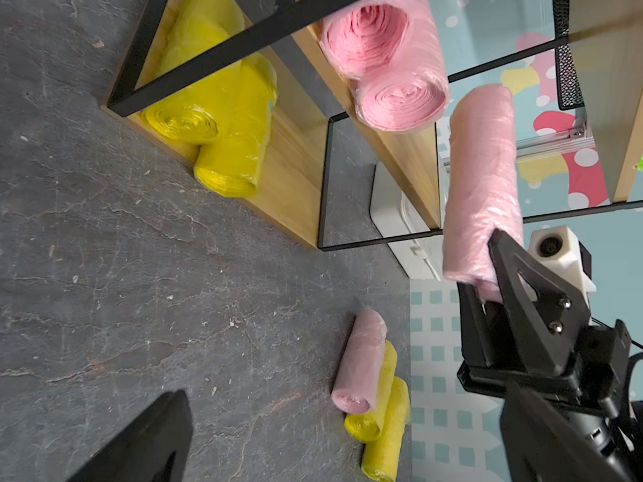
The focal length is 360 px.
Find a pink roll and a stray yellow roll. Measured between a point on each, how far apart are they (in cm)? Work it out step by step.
Pink roll: at (484, 209), depth ≈ 22.3 cm
Stray yellow roll: at (362, 427), depth ≈ 47.5 cm
Offset in the image plane ≈ 27.6 cm
Depth offset = 47.5 - 22.3 = 25.2 cm
Distance = √(offset in the image plane² + depth offset²) = √(27.6² + 25.2²) = 37.4 cm
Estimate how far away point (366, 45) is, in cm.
20.9
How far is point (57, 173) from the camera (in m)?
0.229
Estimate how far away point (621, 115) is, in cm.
25.5
